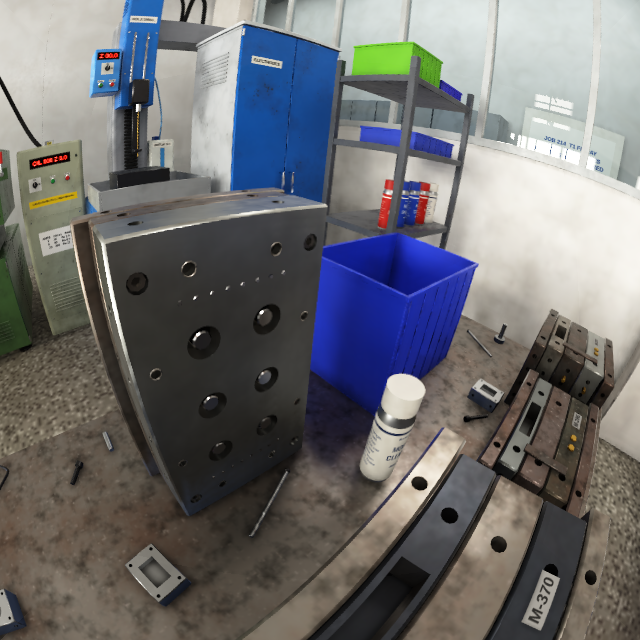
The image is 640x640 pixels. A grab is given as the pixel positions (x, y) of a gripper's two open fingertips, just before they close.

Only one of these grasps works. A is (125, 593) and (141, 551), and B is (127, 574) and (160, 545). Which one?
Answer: B

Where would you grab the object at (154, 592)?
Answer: [[141, 592], [178, 561]]

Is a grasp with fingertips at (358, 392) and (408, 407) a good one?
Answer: No

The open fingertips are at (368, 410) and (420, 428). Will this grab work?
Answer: No

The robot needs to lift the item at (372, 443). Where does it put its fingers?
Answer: [[376, 394], [425, 410]]

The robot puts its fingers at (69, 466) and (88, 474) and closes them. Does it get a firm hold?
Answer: Yes

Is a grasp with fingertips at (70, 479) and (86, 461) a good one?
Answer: No

